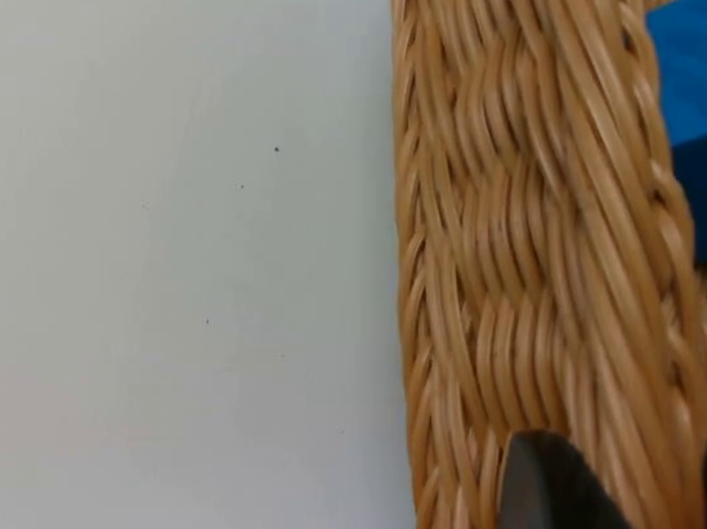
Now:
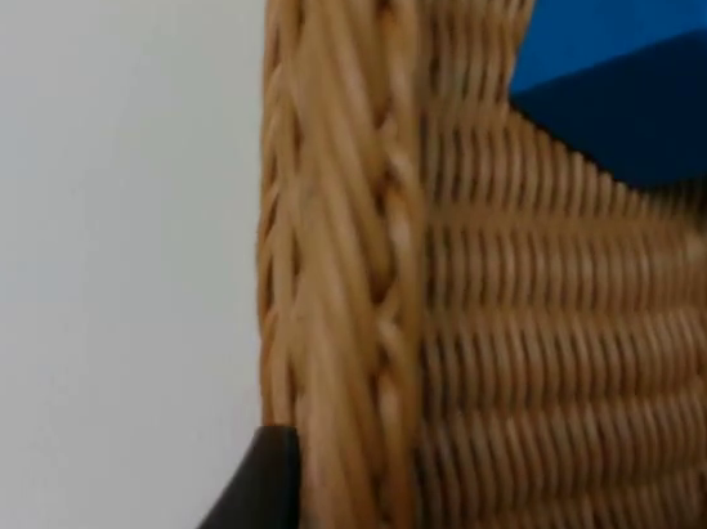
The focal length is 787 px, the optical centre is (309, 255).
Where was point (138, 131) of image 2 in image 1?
out of view
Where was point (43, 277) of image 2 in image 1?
[23, 62]
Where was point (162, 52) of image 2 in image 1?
out of view
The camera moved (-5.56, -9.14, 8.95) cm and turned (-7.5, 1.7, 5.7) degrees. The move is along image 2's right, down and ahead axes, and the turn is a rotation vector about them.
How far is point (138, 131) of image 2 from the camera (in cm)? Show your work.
Same point in image 1: out of view, so can't triangulate
Estimated depth ≈ 17.2 cm
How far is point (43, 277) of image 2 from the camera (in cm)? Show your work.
Same point in image 1: (23, 62)
Lens distortion: small
Without the rotation = (23, 62) rotated by (7.5, -1.7, -5.7) degrees = (-40, -22)
Parallax in y = -22 − 277 = -299 px
Pixels from centre = -22 − 255 = -277 px
Depth = (focal length × move down − pixels from centre × move ahead) / parallax = (787 × (-9.14) − (-277) × 8.95) / (-299) = (-7193.18 − (-2479.15)) / (-299) = -4714.03 / (-299) = 15.8 cm
